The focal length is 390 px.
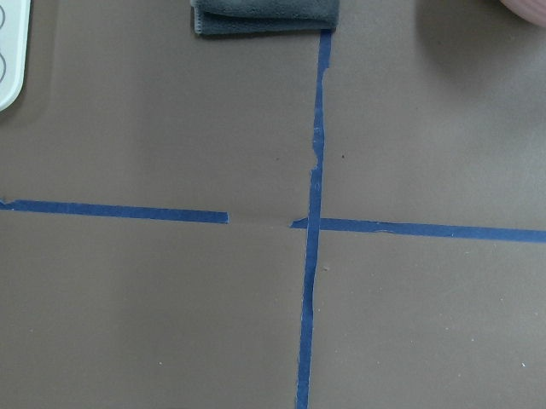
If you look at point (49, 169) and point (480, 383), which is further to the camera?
point (49, 169)

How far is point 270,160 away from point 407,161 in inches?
4.51

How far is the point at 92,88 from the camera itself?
0.342 metres

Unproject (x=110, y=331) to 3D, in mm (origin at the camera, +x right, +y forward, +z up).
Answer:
(-138, 332, -109)

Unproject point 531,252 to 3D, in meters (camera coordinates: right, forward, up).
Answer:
(0.211, 0.322, -0.041)

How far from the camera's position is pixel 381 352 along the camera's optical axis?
0.323 metres

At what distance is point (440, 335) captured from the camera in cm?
32.2

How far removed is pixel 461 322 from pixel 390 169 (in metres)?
0.138

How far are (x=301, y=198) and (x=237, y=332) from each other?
0.408 feet

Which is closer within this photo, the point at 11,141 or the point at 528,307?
the point at 528,307

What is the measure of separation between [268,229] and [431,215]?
136mm

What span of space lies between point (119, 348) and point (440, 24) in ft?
1.266

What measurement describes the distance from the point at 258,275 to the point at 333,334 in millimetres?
78

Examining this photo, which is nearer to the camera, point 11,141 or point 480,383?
point 480,383

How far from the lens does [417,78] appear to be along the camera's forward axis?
1.089 ft

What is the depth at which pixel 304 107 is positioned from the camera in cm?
33.4

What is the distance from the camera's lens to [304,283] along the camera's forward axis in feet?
1.075

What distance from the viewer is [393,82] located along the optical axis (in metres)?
0.333

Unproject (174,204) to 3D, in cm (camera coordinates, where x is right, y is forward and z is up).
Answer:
(-8.5, 33.5, -0.1)

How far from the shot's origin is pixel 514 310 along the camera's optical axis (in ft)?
1.053

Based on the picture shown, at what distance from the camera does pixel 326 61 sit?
1.100 feet
